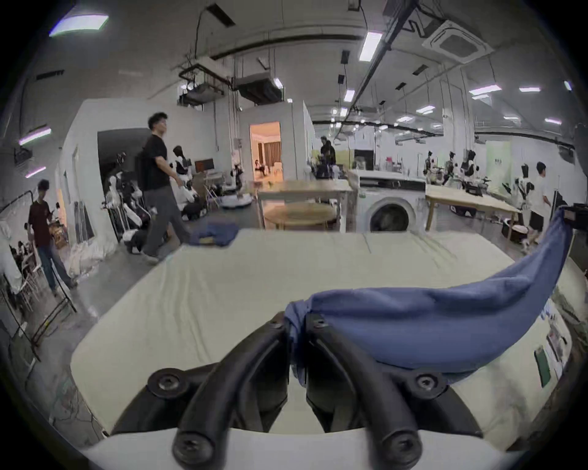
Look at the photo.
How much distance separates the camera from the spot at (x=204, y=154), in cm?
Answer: Roughly 479.0 cm from the viewpoint.
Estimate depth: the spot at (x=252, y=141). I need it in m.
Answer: Close to 5.670 m.
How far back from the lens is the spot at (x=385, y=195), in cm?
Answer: About 118.0 cm from the camera.
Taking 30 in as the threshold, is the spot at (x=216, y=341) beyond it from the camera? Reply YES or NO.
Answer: NO
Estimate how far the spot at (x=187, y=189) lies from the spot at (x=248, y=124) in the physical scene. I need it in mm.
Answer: Estimated: 3851 mm.
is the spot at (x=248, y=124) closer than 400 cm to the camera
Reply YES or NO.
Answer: NO
